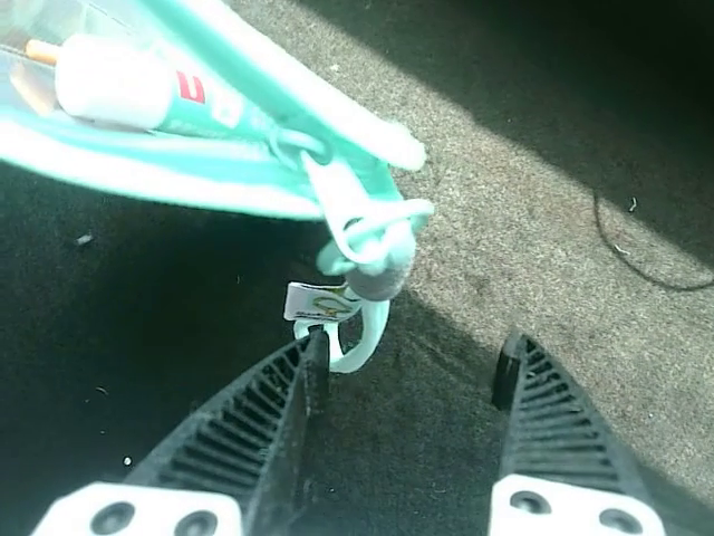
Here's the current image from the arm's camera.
the spot at (463, 143) distance to camera: 285 mm
the spot at (599, 46) z-depth: 306 mm
range to the spot at (38, 504): 229 mm
depth reading for the spot at (481, 334): 262 mm
viewer distance to the spot at (606, 247): 277 mm
depth of the spot at (74, 457): 235 mm
